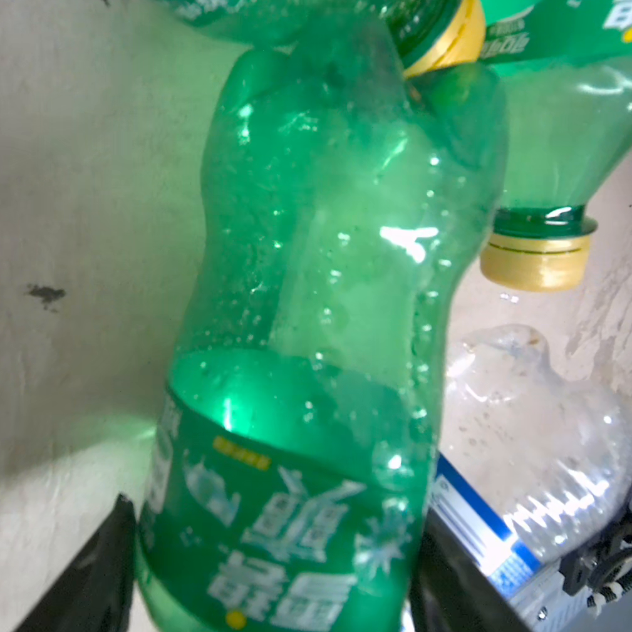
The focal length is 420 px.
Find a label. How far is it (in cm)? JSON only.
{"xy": [281, 547], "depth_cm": 6.9}
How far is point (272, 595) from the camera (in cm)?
6.9
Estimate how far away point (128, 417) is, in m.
0.118
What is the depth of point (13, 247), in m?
0.095
